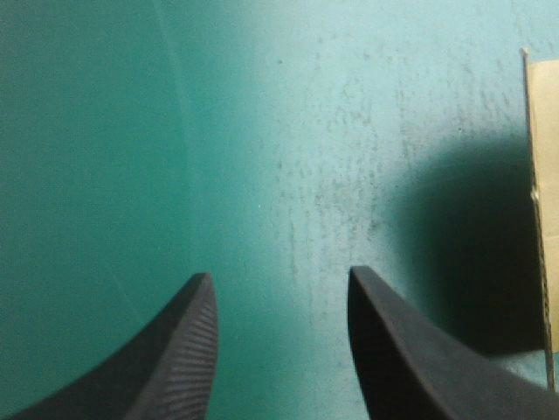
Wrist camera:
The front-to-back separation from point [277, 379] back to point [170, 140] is 0.044 m.
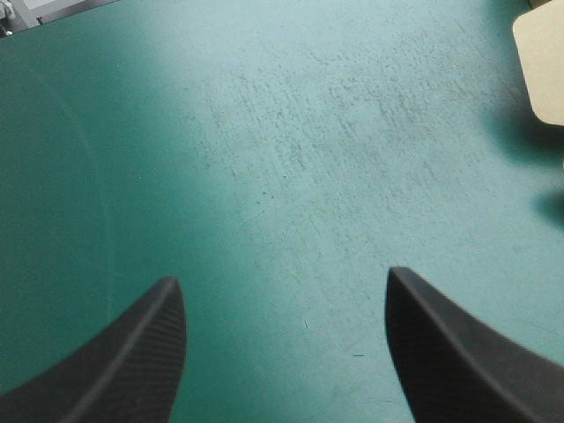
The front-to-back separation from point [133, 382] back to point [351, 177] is 0.392 m.
